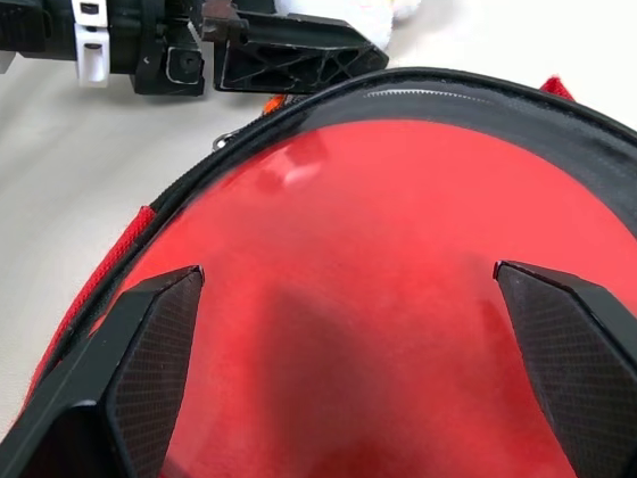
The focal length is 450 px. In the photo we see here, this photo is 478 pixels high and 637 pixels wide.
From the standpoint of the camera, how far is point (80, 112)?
20.1 centimetres

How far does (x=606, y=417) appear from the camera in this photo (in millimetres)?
68

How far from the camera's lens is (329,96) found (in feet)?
0.530

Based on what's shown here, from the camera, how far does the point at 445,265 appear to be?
128 millimetres

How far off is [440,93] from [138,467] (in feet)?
0.488

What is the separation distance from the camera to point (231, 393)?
0.356 feet

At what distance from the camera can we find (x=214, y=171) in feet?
0.474

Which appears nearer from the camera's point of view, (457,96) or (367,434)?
(367,434)

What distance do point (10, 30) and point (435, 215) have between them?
13.9 centimetres

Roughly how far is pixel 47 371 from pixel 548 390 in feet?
0.378

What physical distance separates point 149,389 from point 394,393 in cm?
6.1

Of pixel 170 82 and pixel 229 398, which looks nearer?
pixel 229 398

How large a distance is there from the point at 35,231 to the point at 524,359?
0.574ft

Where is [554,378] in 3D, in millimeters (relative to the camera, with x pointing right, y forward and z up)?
(43, 82, -25)

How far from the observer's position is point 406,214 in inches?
5.43

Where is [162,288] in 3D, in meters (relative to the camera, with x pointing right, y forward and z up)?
(-0.029, 0.083, -0.009)

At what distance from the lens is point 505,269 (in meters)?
0.109

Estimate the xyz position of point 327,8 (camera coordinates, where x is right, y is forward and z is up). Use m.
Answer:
(0.003, 0.182, 0.094)

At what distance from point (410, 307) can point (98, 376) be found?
0.082 metres

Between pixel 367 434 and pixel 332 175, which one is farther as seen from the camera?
pixel 332 175

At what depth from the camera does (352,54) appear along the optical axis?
174 millimetres
